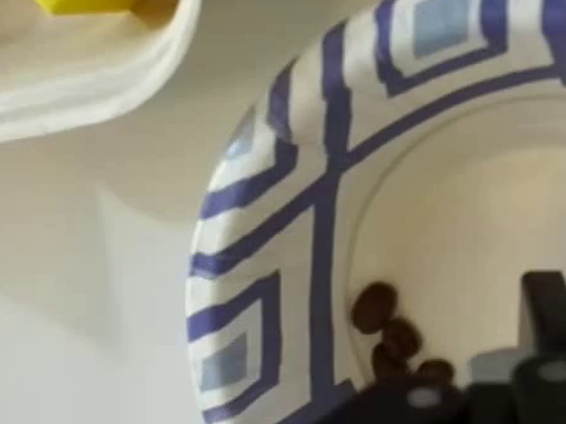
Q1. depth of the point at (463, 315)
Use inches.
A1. 8.2

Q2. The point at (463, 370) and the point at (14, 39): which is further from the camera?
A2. point at (14, 39)

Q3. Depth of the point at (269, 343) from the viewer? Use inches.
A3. 8.0

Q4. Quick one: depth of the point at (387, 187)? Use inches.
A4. 8.0

